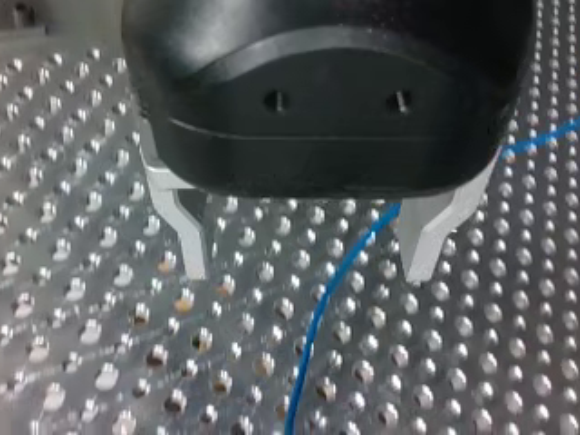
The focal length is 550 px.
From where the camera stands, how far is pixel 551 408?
0.26m

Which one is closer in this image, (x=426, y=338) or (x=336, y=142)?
(x=336, y=142)

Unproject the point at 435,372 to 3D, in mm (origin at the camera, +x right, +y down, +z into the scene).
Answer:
(66, 70, 250)

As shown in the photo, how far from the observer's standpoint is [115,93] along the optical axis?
0.28m

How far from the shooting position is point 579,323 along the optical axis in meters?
0.29

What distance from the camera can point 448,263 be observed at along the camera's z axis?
11.23 inches

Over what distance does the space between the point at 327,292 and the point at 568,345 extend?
0.13 meters

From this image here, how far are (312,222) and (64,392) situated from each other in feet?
0.45

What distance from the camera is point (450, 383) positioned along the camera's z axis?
24.9 cm

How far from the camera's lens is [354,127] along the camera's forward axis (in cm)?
8.6

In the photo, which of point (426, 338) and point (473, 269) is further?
point (473, 269)

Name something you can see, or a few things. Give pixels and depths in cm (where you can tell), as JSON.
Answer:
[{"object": "table", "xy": [15, 272], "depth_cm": 22.1}, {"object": "thin blue cable", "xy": [323, 309]}]

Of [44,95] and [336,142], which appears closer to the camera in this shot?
[336,142]

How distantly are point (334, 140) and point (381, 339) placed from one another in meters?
0.18

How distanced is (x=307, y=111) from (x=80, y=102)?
22.4 cm

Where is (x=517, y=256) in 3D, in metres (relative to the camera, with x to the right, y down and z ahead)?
(0.123, 0.021, 0.303)

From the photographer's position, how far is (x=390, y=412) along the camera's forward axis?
23.4 cm

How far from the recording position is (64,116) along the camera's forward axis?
0.881ft
